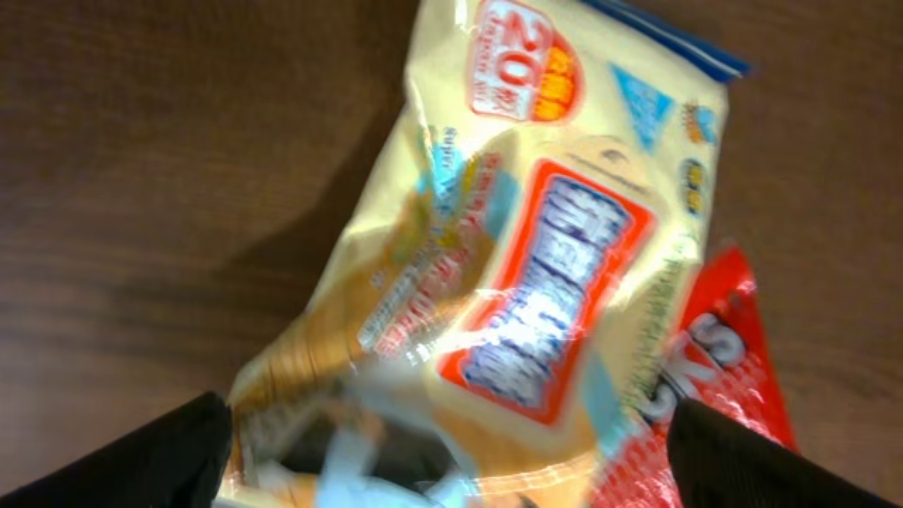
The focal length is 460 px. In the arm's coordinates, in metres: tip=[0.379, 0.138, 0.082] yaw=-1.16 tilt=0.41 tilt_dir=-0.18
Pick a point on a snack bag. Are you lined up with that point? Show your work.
Snack bag: pixel (469, 350)
Where the gripper would land: (411, 354)
Offset right in the image ~ 0.017 m
Offset up in the image ~ 0.000 m
Image right, in the arm's axes = (cos(yaw), sin(yaw)) = (cos(-1.16), sin(-1.16)) = (0.399, -0.917)
Image up, in the arm's axes = (-sin(yaw), cos(yaw)) = (0.917, 0.399)
Move = offset right * image right + offset up * image up = 0.017 * (0.399, -0.917) + 0.000 * (0.917, 0.399) = (0.007, -0.016) m
Goal = tip + move = (0.379, 0.138) + (0.007, -0.016) = (0.386, 0.122) m
Distance to move = sqrt(0.007**2 + (-0.016)**2) = 0.017 m
Lined up (within 0.02 m)? 0.017 < 0.02, so yes
